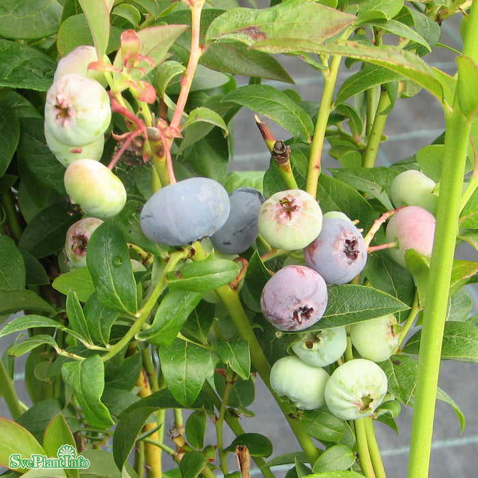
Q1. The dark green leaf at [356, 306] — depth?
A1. about 18.9 centimeters

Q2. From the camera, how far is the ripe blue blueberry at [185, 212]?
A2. about 16.6 centimeters

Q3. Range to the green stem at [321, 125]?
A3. about 21.1 centimeters

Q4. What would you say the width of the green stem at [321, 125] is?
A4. about 0.2 centimeters

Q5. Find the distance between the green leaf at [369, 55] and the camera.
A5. about 15.9 centimeters

